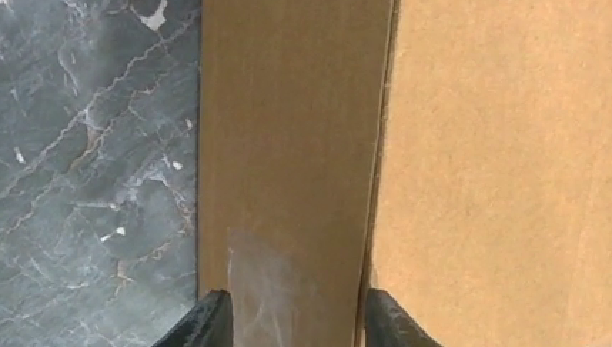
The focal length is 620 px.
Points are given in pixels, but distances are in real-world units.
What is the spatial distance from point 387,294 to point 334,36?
61 millimetres

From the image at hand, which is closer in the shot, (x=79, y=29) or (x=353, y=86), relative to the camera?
(x=353, y=86)

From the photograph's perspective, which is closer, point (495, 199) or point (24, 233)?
point (495, 199)

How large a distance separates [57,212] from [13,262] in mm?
22

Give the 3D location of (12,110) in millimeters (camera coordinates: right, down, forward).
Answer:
(-93, -19, 195)

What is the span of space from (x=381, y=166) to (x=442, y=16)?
3.5 cm

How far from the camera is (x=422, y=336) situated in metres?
0.109

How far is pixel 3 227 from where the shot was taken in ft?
0.663

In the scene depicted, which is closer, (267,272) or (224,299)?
(224,299)

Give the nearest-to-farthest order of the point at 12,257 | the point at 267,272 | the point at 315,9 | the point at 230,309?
the point at 230,309 < the point at 315,9 < the point at 267,272 < the point at 12,257

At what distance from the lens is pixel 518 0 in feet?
0.482

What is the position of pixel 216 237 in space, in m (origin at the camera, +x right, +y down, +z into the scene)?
(-0.032, 0.023, 0.217)

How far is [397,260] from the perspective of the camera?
14.6cm

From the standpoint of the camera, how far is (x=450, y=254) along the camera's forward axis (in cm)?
15.4

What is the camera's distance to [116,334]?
0.233 metres

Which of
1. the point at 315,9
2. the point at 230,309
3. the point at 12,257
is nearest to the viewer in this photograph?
the point at 230,309

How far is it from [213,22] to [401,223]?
0.342 ft

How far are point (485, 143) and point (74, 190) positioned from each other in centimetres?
13.7

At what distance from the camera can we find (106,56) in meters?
0.207

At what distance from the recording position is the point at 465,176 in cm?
15.1

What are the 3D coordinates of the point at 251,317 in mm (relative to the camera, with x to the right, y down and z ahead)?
(-17, 45, 189)

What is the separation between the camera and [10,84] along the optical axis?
193 mm

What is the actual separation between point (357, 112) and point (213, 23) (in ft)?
0.289
